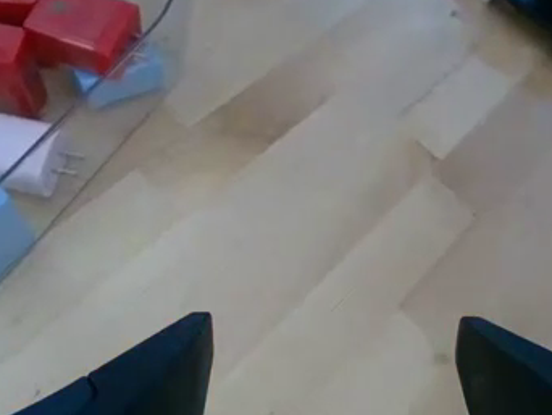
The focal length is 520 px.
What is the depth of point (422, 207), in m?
0.38
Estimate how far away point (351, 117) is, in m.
0.40
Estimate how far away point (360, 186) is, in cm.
37.3
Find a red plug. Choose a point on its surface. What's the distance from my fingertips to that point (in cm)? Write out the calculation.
Where the fingertips would meet: pixel (332, 337), depth ≈ 11.0 cm
Red plug: pixel (79, 23), depth ≈ 31.6 cm
Forward = object depth − fingertip depth = 31.6 − 11.0 = 20.6 cm
Right of the fingertips ≈ -13.4 cm
Down from the fingertips ≈ -15.4 cm
Distance = √(forward² + right² + down²) = √(20.6² + (-13.4)² + (-15.4)²) = 29.0 cm
